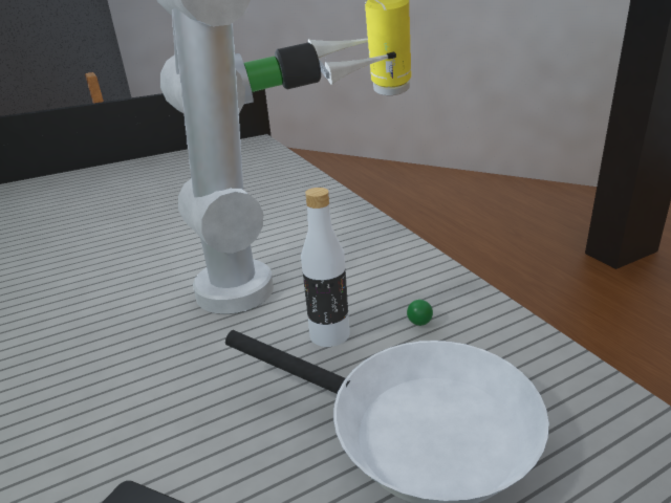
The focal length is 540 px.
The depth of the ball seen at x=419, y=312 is 79.2 cm.
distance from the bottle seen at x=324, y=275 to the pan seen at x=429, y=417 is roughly 22.8 cm
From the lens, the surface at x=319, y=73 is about 86.8 cm away.
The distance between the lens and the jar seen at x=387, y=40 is 86.4 cm.
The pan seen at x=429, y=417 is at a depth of 64.9 cm.
